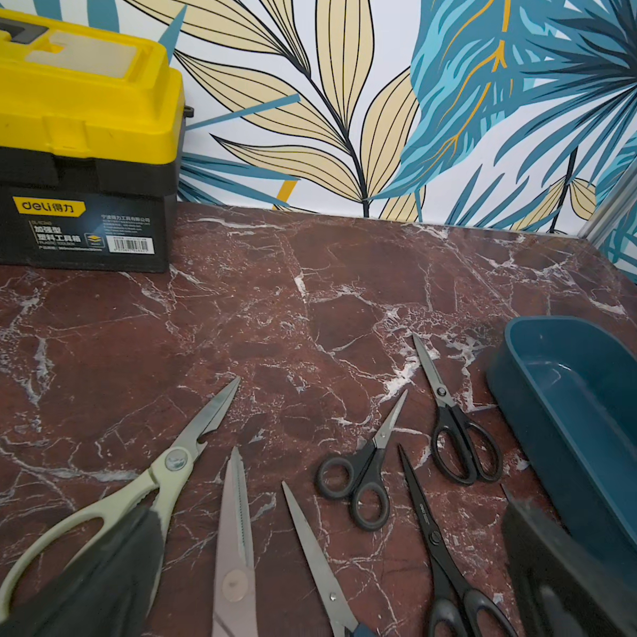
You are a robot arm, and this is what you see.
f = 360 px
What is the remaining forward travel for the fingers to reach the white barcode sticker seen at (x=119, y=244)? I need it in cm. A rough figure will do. 30 cm
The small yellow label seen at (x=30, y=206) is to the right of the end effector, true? No
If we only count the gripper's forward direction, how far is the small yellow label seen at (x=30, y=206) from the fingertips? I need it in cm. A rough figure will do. 27 cm
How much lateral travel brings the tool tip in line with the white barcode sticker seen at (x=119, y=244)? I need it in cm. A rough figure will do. Left 22 cm
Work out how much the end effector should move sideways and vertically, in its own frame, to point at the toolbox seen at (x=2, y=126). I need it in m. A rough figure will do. Left 0.25 m, then up 0.08 m
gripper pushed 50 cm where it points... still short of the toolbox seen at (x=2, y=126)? No
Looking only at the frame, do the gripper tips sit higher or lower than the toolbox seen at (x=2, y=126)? Lower
